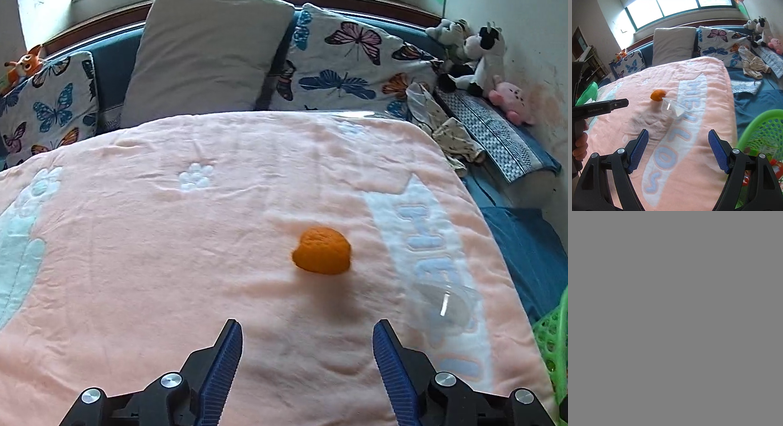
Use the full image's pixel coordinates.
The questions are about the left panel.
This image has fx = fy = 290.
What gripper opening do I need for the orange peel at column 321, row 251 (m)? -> 0.045
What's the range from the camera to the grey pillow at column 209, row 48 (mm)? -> 710
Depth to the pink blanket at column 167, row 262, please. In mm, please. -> 230
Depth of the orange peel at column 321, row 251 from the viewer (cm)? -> 22.8
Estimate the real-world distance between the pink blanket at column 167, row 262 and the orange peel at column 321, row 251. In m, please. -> 0.134
